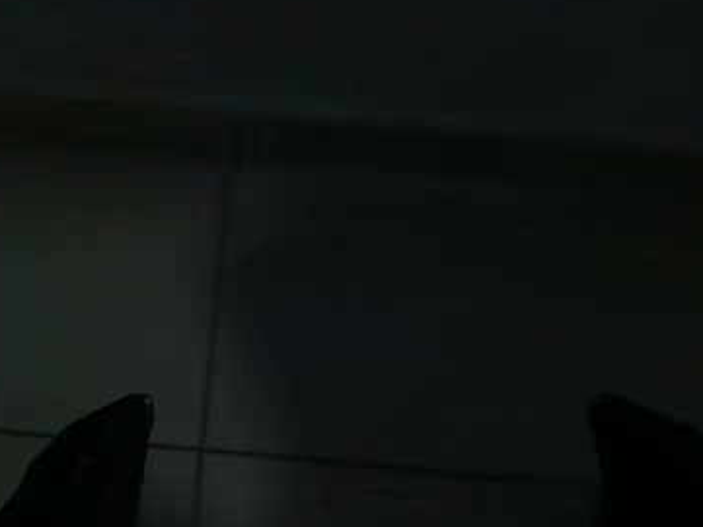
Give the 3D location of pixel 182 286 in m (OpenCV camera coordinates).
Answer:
(-0.140, 0.020, 0.638)

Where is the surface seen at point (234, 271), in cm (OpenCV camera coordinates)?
(-9.7, 0.7, 64.2)

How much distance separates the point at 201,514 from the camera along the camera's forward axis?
0.581 metres

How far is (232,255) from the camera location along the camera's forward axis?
64.6 centimetres

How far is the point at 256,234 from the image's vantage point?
0.651m

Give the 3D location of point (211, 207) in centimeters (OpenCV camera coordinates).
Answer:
(-11.8, -4.7, 65.8)

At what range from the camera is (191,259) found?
0.645 m

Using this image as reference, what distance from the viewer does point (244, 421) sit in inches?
23.86

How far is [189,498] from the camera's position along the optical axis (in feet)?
1.915

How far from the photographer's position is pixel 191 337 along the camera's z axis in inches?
24.60

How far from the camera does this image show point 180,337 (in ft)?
2.049

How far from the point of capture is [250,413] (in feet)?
1.995
